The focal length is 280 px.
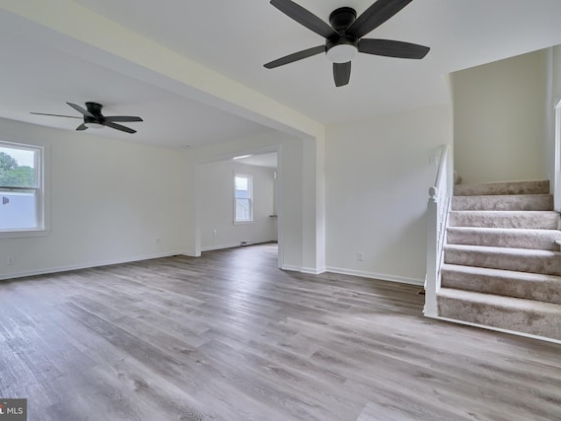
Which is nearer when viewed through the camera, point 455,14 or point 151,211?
point 455,14

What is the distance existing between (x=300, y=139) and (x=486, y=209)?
2.92 meters

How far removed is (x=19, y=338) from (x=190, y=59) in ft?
9.73

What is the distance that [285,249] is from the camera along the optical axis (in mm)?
5125

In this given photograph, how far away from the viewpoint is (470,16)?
6.94 ft

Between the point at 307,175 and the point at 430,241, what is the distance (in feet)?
7.76

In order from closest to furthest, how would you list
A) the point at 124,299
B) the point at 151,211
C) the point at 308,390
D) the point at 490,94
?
the point at 308,390, the point at 124,299, the point at 490,94, the point at 151,211

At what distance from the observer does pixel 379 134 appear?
14.3 ft

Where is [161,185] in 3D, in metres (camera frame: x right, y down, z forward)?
(-2.80, -0.58, 6.50)

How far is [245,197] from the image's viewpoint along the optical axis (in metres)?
8.77

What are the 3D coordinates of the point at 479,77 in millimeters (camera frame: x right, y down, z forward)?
(3427, -2296, 4918)

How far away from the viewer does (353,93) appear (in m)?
3.45

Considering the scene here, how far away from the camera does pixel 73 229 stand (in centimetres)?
511

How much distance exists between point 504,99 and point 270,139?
13.0ft

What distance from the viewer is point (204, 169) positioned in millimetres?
7403

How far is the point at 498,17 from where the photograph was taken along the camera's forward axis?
213cm

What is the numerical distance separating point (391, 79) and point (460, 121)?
9.39 feet

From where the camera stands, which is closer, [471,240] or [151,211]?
[471,240]

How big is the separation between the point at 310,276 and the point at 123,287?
2.80 m

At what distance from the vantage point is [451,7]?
2.01 meters

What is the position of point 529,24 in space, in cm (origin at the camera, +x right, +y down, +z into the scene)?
(194, -145, 223)

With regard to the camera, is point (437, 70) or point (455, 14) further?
point (437, 70)

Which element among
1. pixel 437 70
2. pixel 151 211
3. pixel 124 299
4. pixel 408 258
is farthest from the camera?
pixel 151 211
